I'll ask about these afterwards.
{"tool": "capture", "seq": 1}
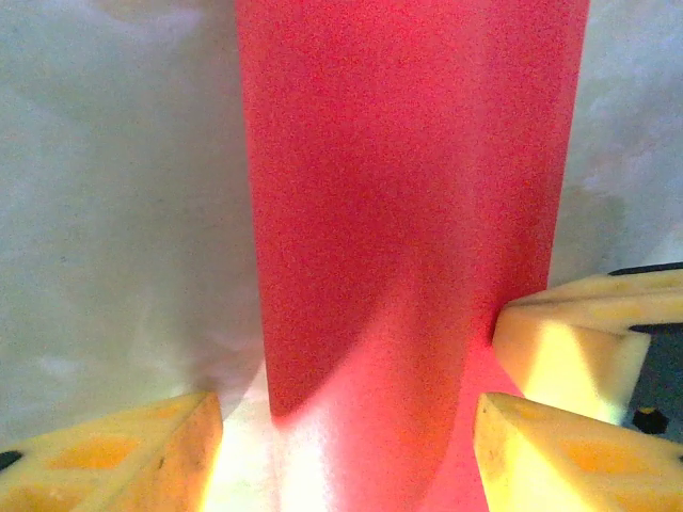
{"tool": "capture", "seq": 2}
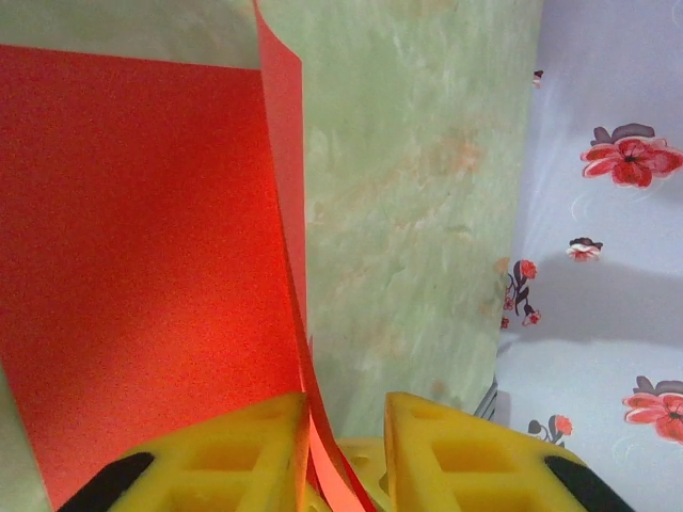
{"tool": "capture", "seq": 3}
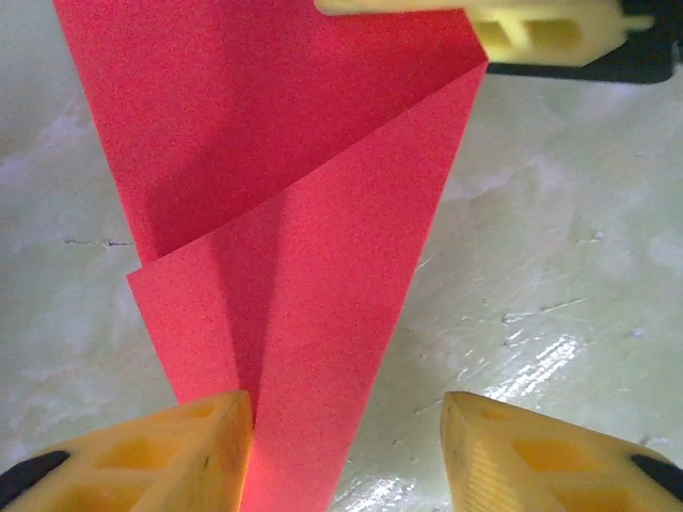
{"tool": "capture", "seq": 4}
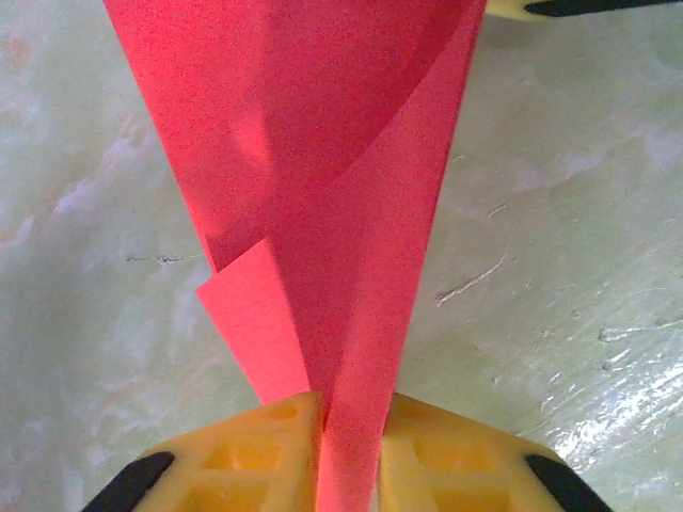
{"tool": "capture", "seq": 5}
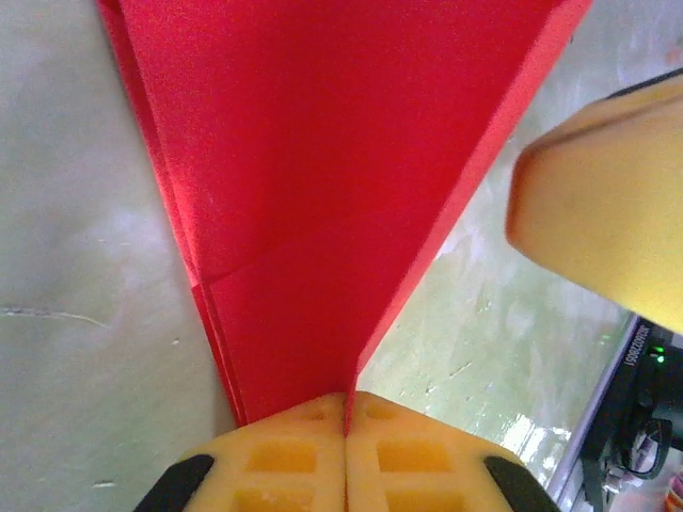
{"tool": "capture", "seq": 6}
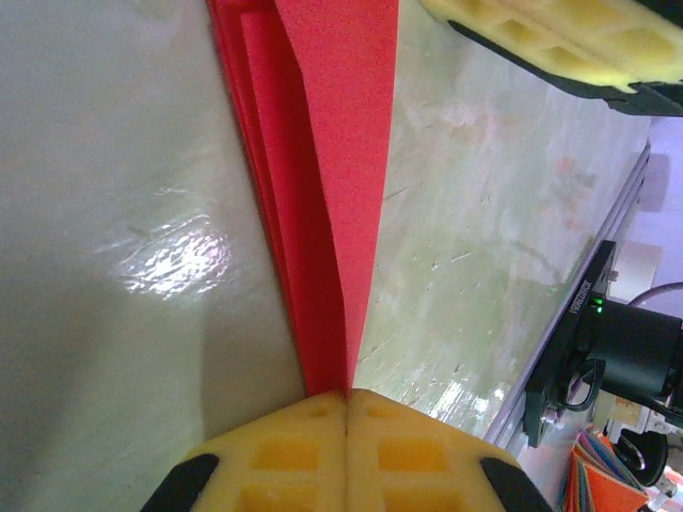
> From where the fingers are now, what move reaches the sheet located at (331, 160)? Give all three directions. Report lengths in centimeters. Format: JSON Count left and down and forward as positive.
{"left_cm": 0.3, "down_cm": -5.2, "forward_cm": 0.0}
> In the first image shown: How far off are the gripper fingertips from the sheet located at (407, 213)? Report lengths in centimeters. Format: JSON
{"result_cm": 4.2}
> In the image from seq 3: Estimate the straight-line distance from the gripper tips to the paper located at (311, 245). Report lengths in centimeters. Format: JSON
{"result_cm": 4.1}
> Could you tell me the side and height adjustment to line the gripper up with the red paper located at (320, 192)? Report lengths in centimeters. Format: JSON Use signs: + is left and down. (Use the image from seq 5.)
{"left_cm": 0.5, "down_cm": -4.6}
